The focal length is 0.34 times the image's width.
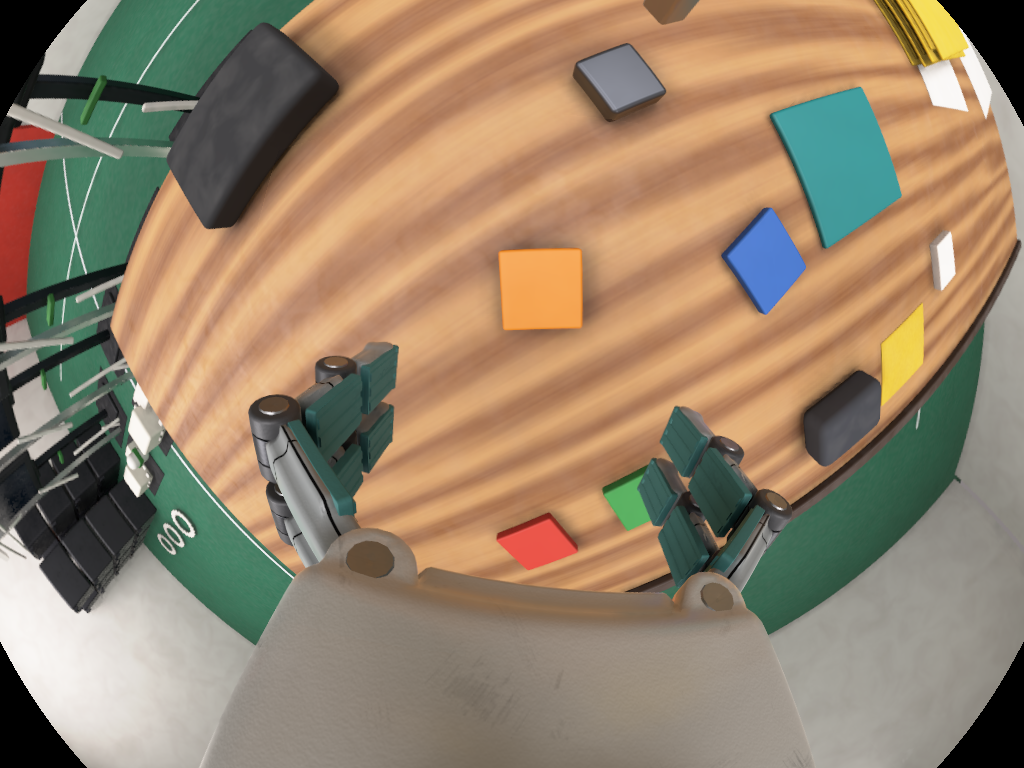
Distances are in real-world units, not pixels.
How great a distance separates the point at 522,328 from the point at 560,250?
0.075 meters

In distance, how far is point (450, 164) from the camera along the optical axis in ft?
0.848

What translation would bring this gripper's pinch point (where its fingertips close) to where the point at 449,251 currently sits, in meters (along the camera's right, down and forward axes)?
(-0.064, -0.136, 0.143)

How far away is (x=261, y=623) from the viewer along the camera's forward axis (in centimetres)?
244.2

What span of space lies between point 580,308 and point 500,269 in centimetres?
7.5

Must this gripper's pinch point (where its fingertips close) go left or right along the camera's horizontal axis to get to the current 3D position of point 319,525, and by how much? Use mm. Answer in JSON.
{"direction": "left", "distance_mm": 44}

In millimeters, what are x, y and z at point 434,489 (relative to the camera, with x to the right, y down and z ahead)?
(-94, 128, 399)

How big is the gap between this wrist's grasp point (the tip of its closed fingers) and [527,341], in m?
0.183

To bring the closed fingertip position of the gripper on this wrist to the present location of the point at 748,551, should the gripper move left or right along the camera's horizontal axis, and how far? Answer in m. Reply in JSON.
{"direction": "right", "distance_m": 0.048}

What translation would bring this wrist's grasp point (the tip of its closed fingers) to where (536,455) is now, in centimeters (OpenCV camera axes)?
(1.9, 6.0, 22.4)

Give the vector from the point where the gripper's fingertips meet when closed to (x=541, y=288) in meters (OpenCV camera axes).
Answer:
(0.017, -0.098, 0.134)

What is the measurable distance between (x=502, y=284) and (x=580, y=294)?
0.066m

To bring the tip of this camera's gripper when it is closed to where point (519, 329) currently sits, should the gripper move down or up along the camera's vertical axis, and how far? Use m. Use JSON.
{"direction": "up", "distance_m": 0.065}

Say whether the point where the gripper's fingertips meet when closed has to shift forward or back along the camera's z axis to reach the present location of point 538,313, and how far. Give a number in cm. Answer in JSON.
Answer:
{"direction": "forward", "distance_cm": 14.3}

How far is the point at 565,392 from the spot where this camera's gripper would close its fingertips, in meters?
0.198

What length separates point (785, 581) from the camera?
5.598ft

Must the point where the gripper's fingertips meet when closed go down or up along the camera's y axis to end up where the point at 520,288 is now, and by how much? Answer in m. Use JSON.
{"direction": "up", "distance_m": 0.098}

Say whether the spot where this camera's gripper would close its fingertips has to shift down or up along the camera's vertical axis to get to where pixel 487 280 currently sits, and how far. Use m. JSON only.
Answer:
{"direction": "up", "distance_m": 0.111}

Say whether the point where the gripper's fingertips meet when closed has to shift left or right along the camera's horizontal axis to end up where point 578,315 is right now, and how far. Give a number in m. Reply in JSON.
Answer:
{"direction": "right", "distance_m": 0.049}

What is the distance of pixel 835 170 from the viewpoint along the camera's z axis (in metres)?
0.208
